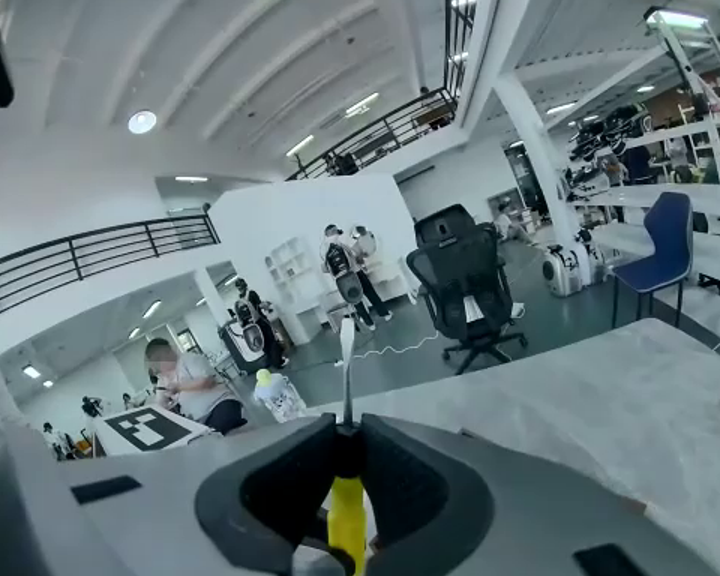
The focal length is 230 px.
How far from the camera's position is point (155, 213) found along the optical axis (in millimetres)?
3574

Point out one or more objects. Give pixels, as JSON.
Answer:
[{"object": "screwdriver", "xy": [347, 512]}]

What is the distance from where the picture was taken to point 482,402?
445 mm

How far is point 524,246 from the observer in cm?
373.3

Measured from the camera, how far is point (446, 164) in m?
4.84

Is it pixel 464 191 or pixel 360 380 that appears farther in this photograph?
pixel 464 191

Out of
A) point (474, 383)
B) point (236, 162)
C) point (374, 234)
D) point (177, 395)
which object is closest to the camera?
point (474, 383)

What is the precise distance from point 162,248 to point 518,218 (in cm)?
782.7

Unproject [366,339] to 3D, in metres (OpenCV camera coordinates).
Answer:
(0.097, 0.714, 3.074)

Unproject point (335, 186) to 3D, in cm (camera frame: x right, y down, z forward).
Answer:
(-41.8, -177.8, 380.5)

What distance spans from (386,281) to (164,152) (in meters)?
6.07

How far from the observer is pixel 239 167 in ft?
20.43

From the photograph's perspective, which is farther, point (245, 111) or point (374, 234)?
point (245, 111)

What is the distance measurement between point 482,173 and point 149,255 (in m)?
7.30

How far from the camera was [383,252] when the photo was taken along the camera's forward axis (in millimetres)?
3836

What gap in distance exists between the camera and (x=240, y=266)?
15.084ft

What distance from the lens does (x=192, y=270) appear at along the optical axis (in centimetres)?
395.0

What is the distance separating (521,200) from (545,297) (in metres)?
4.00
